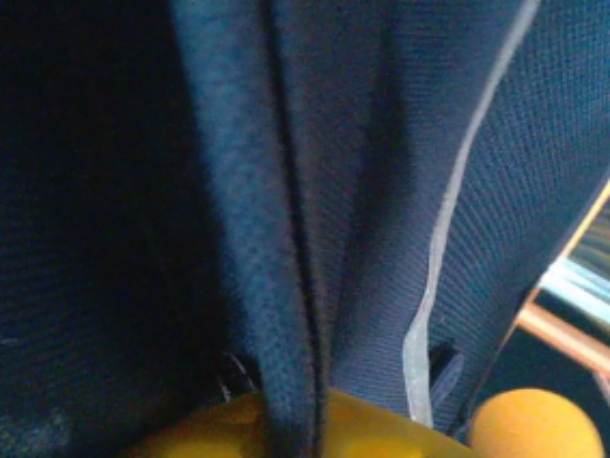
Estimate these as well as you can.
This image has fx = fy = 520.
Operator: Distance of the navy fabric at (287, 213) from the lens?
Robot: About 6.2 cm.
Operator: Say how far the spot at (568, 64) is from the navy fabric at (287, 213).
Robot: Around 8.6 cm.
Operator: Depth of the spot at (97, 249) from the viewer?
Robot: Around 6.5 cm.
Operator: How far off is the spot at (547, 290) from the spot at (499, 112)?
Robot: Best guess: 84.2 cm.
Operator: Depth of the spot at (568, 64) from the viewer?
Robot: About 11.5 cm from the camera.
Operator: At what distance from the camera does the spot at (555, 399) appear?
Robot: Estimated at 79.7 cm.
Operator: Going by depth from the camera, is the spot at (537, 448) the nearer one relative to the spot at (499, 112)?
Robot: Nope.
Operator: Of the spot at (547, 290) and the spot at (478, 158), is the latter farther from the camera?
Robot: Nope.
